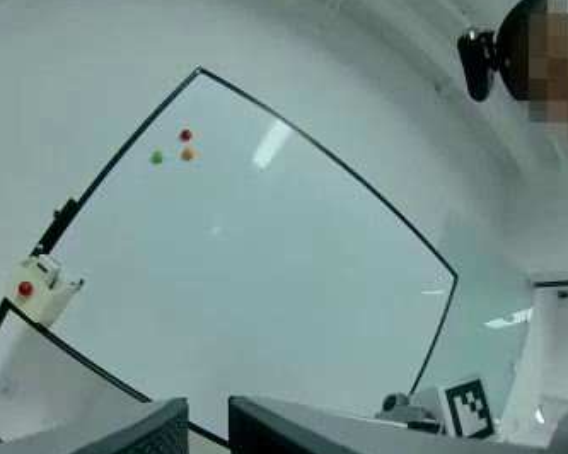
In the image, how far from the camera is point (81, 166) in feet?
2.788

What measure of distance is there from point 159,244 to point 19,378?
2.927 feet

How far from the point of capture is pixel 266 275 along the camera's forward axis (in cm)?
66.9

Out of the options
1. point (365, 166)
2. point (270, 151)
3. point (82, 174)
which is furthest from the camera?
point (365, 166)

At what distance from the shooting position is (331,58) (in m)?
1.481

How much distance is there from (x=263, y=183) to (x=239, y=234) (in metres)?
0.166

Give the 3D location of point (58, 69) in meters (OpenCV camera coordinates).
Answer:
(-1.051, -0.889, 0.922)

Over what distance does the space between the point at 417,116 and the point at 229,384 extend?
5.860 feet

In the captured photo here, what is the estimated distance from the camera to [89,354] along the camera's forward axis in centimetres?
44.4

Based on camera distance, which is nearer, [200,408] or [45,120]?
[200,408]

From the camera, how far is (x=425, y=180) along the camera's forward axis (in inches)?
57.54

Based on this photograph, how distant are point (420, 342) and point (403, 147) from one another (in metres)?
1.038

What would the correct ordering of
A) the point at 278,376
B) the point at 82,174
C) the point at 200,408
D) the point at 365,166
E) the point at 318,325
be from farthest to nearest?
1. the point at 365,166
2. the point at 82,174
3. the point at 318,325
4. the point at 278,376
5. the point at 200,408

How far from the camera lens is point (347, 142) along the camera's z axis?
4.271ft

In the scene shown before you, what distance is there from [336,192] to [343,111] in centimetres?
74.2

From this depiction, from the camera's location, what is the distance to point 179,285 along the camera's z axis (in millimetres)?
576

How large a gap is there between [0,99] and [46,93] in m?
0.279

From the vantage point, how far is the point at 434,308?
0.885 metres

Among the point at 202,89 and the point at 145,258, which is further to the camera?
the point at 202,89

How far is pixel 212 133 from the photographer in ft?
2.356

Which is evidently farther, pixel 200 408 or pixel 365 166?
pixel 365 166

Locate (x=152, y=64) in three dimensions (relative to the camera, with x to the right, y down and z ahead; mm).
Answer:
(-589, -848, 1103)

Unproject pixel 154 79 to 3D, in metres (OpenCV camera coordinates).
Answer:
(-0.566, -0.738, 1.079)
